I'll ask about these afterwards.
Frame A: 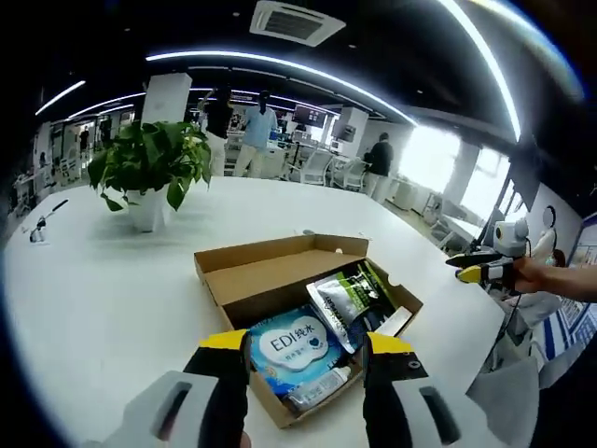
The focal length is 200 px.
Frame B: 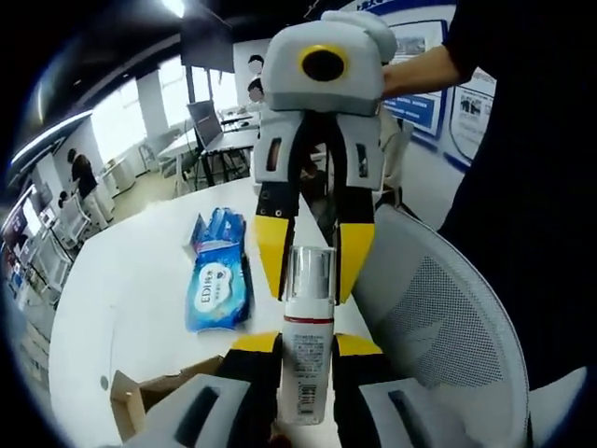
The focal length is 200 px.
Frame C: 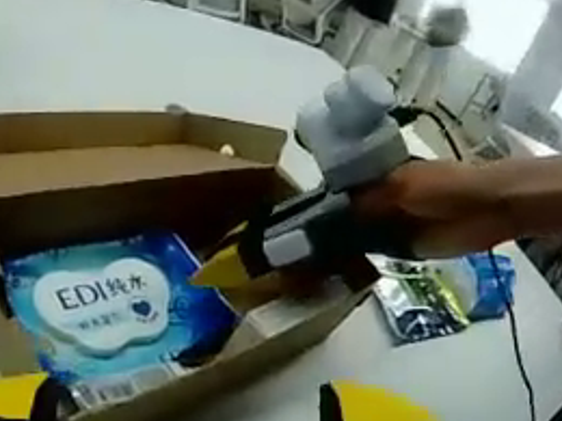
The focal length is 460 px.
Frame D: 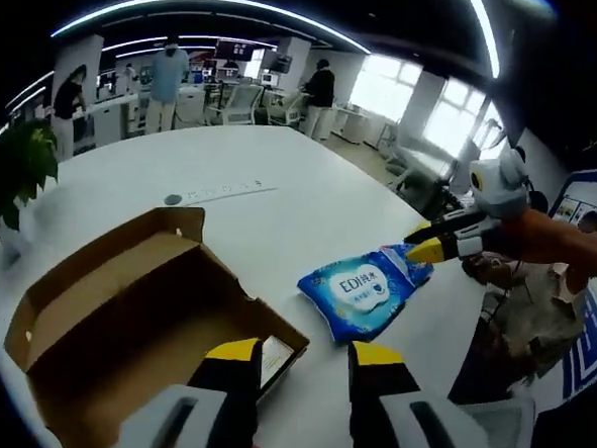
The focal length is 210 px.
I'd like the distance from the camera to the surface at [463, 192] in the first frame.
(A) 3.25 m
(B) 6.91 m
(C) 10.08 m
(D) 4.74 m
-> A
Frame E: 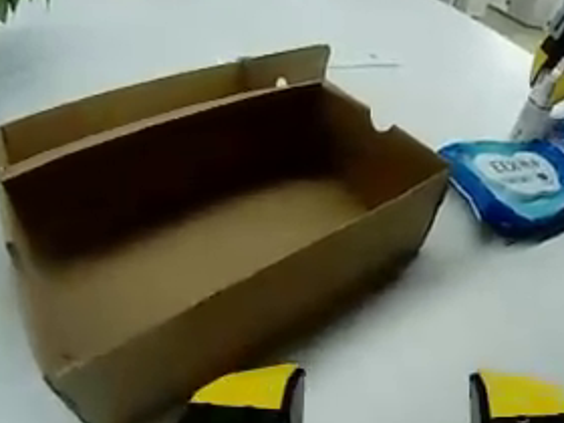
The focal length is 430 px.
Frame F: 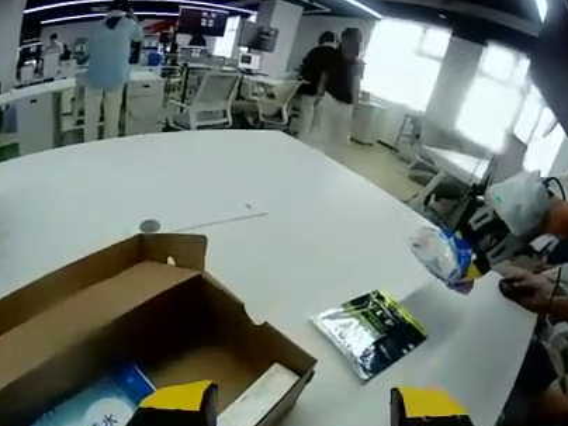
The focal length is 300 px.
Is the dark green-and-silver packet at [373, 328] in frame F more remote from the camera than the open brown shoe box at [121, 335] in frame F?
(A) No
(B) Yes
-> B
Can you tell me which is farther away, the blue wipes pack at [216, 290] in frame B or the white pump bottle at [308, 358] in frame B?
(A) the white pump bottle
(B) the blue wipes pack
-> B
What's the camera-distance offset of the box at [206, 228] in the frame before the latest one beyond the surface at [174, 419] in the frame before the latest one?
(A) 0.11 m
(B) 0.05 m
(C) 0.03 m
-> A
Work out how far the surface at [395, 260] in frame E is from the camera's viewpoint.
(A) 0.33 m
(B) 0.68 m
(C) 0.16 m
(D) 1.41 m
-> A
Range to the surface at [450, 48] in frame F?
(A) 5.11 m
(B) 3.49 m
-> B
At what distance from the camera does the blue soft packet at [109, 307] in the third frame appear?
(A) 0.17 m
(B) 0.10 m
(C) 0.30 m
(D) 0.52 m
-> C
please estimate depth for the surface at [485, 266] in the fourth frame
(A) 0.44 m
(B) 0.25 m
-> A
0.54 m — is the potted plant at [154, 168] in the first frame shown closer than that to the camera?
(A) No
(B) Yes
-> B
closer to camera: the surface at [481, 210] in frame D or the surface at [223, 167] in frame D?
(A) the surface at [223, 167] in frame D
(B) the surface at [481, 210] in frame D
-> B
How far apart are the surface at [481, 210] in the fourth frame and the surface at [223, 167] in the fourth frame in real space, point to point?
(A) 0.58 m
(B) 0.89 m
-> A
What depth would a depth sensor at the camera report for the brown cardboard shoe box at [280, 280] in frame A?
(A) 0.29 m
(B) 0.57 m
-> A
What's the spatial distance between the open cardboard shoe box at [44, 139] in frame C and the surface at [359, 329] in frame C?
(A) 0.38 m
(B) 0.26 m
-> A
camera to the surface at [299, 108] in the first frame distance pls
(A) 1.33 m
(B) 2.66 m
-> B
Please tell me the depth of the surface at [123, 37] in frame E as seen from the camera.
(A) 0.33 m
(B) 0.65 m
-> B
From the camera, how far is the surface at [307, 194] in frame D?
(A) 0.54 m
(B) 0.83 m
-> A
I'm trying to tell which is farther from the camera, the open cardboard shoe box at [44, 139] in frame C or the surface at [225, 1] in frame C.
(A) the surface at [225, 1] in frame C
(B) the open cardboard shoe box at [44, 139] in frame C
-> A
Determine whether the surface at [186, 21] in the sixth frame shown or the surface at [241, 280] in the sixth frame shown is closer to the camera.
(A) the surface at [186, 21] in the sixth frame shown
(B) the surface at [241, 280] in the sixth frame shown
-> B
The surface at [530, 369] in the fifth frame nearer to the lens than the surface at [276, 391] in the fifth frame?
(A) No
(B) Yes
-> A
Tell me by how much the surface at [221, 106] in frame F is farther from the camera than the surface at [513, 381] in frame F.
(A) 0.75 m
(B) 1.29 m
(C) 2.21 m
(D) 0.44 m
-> C
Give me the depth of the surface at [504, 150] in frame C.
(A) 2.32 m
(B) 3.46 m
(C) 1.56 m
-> A
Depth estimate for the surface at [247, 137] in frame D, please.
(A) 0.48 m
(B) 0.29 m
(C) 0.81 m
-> C
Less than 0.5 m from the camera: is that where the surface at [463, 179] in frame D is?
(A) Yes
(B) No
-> B
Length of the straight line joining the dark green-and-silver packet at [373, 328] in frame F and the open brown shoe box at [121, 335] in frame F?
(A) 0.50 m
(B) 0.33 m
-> B
